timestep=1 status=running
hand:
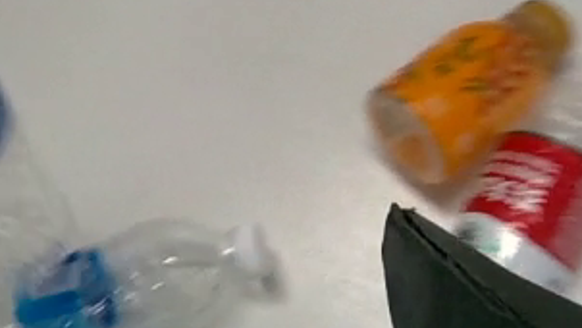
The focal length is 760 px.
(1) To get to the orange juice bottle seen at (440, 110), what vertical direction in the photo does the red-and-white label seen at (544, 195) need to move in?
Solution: up
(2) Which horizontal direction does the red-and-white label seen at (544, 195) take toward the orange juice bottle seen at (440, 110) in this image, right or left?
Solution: left
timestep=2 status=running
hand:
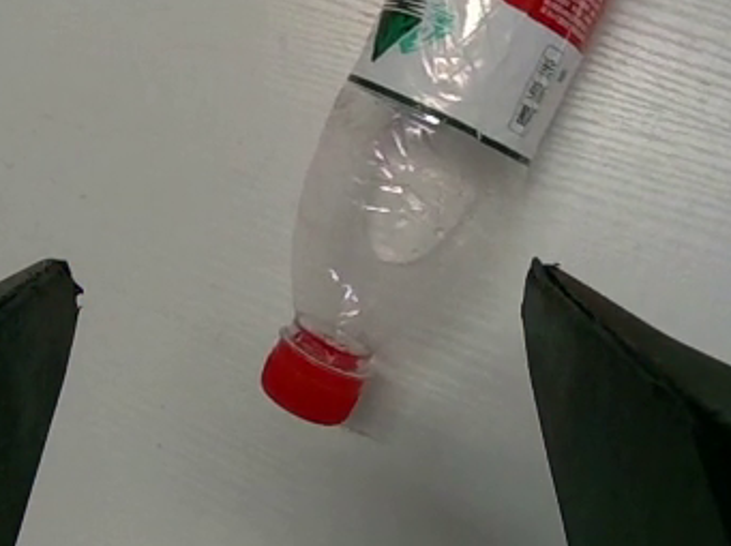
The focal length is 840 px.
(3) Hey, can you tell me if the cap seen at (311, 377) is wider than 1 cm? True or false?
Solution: True.
